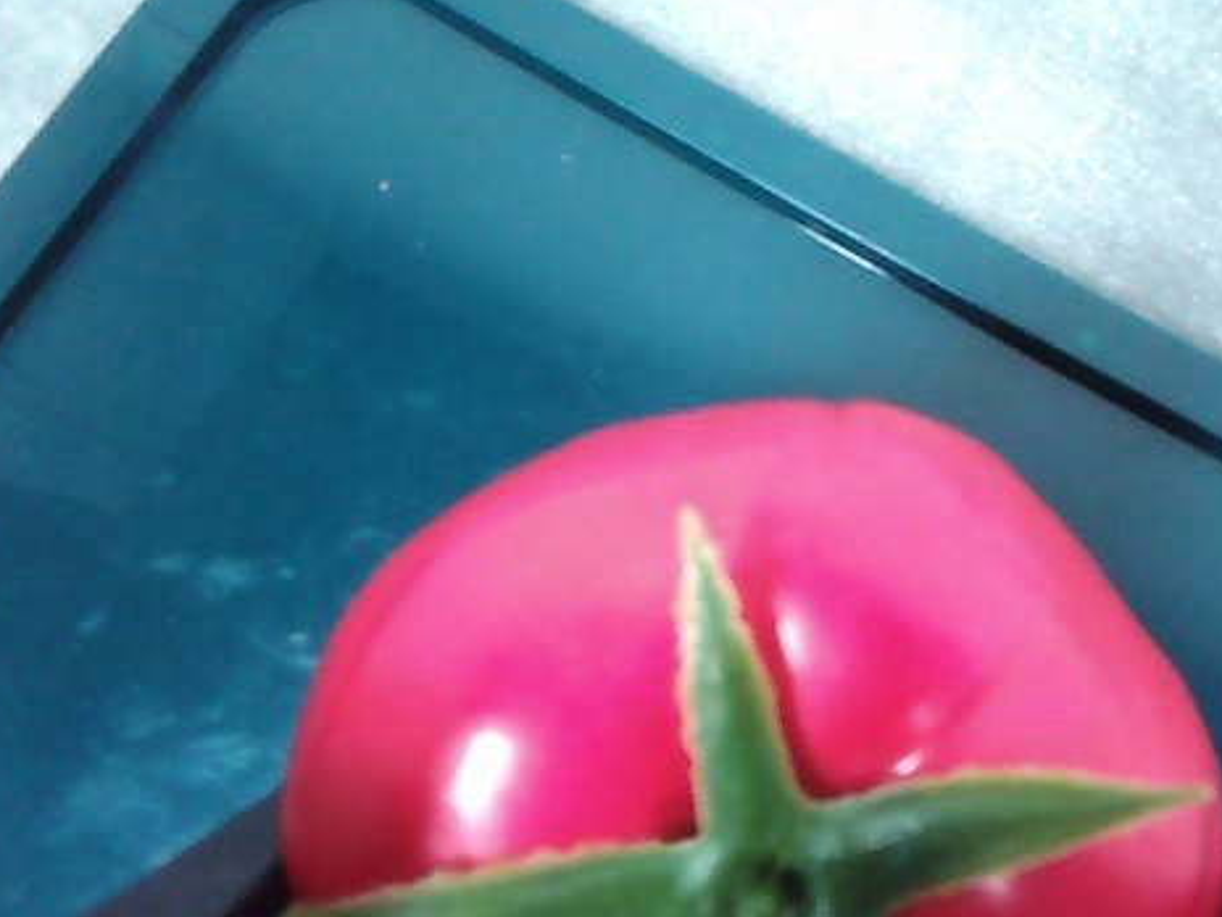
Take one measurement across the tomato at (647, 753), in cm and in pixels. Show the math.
Real size ≈ 7.2 cm
Edge pixels: (293, 753), (1212, 753)
Apparent size = 1212 − 293 = 919 px
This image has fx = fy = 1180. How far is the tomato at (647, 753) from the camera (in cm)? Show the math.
Distance from the camera = focal length × real size / apparent size = 1180 × 7.2 / 919 = 9.2 cm
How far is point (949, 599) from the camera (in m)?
0.09
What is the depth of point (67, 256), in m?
0.16
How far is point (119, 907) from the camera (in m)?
0.09
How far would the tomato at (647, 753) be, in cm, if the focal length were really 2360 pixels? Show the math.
Distance from the camera = focal length × real size / apparent size = 2360 × 7.2 / 919 = 18.5 cm
